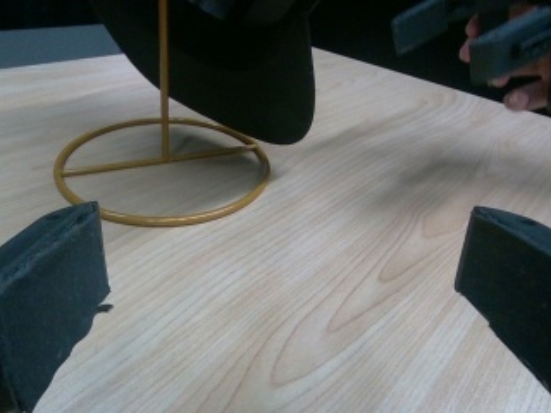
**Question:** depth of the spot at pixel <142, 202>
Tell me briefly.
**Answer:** Roughly 0.240 m.

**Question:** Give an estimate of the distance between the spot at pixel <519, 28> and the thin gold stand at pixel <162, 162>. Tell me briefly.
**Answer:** approx 0.234 m

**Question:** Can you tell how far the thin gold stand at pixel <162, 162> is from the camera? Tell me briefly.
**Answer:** Maybe 0.284 m.

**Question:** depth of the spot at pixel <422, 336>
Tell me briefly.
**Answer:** Somewhere near 0.184 m.

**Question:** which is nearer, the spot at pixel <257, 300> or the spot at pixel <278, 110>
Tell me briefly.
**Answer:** The spot at pixel <257, 300>, I think.

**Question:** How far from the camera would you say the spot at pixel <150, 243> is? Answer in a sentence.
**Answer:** The depth is 0.211 m.

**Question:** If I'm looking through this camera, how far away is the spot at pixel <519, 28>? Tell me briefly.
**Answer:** 0.198 m or so.

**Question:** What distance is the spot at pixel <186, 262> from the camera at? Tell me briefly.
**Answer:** Maybe 0.202 m.

